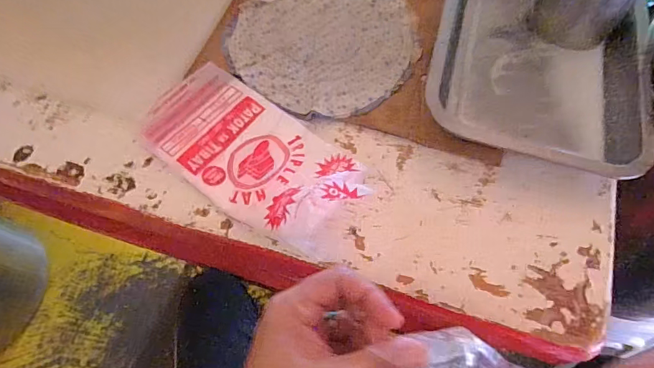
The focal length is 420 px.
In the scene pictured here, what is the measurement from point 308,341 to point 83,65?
0.58 m

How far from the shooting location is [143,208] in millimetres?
354

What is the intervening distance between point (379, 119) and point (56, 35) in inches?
19.52

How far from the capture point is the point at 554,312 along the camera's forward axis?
0.30 meters

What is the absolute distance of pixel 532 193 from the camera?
0.34 metres

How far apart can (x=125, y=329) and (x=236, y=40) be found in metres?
0.93

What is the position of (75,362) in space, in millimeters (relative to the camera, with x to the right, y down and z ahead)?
(-610, 436, 1042)

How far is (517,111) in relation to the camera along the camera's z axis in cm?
37.6

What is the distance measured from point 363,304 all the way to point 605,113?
29.6 centimetres

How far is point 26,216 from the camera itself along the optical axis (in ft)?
3.90

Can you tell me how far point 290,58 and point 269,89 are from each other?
0.126ft

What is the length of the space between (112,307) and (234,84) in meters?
0.94

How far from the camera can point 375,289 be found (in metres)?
0.25

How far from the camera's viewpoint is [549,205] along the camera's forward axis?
34.0cm

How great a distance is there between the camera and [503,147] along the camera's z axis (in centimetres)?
36.1

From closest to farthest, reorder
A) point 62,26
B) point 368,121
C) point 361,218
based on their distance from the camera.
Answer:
point 361,218 → point 368,121 → point 62,26

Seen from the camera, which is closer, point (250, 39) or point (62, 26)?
point (250, 39)

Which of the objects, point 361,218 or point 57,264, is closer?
point 361,218

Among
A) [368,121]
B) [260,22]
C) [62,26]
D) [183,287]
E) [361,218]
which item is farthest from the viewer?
[183,287]

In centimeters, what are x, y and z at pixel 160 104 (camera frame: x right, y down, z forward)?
(-14.5, -6.9, 37.2)

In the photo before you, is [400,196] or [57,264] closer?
[400,196]

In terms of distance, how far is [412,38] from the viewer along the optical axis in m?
0.42

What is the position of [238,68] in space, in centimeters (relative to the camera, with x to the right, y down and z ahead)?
(-8.3, -11.0, 40.1)
